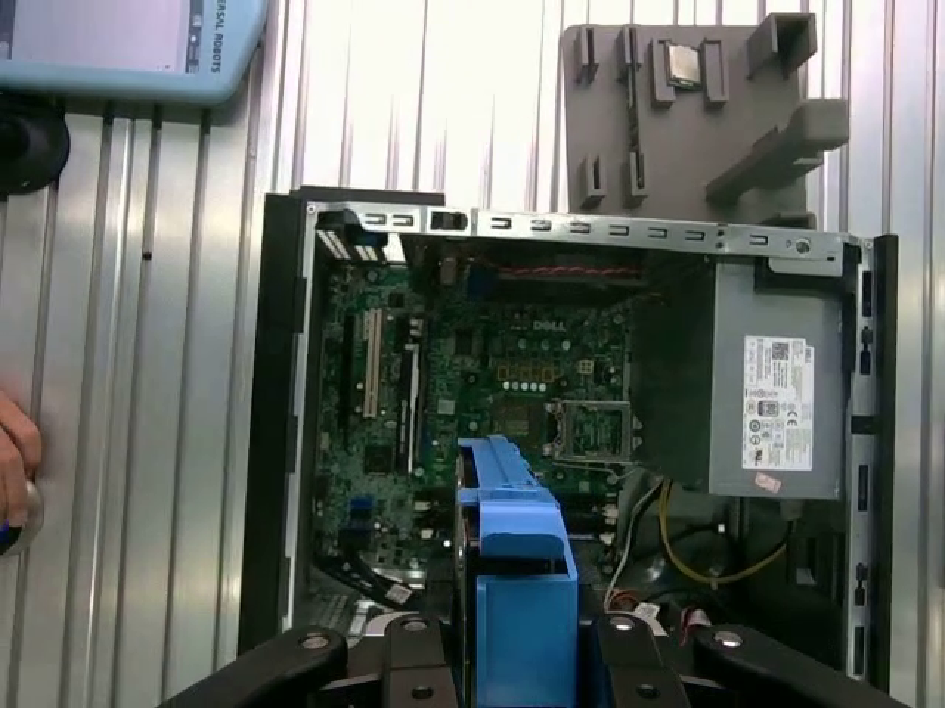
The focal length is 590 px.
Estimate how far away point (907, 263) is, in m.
0.51
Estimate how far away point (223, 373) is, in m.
0.48
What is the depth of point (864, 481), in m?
0.33
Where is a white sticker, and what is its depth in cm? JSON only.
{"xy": [778, 362], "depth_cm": 34.2}
